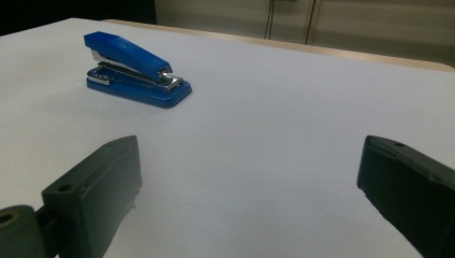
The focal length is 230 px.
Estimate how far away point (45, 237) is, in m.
0.054
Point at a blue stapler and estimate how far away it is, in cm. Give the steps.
Pixel: (131, 75)
Opposite edges: (128, 98), (141, 49)
Apparent span = sqrt((141 - 128)**2 + (98 - 49)**2) = 51 px
Actual span ~ 5.8 cm
Depth = focal length * actual span / apparent span = 230 * 5.8 / 51 = 26.2 cm
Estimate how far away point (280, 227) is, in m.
0.147
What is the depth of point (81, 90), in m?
0.284
